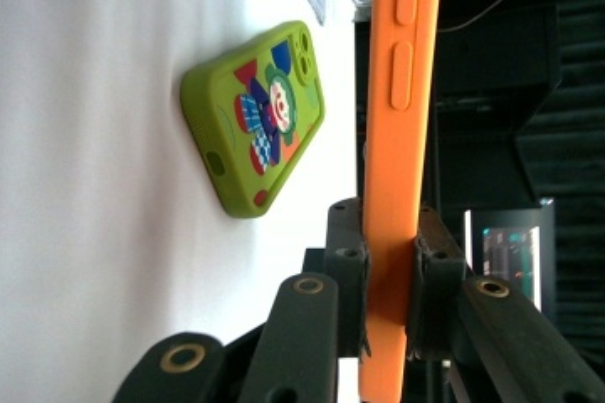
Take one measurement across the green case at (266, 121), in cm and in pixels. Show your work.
Real span: about 7.4 cm
Endpoints: (236, 49), (288, 174)
Span in pixels = sqrt((288 - 236)^2 + (174 - 49)^2) = 135 px
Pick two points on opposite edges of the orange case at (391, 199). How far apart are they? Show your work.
Real span: about 1.2 cm
Endpoints: (365, 198), (419, 202)
Span in pixels = sqrt((419 - 365)^2 + (202 - 198)^2) = 54 px
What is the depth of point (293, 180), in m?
0.261
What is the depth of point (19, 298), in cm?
9.0
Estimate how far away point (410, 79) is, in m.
0.070
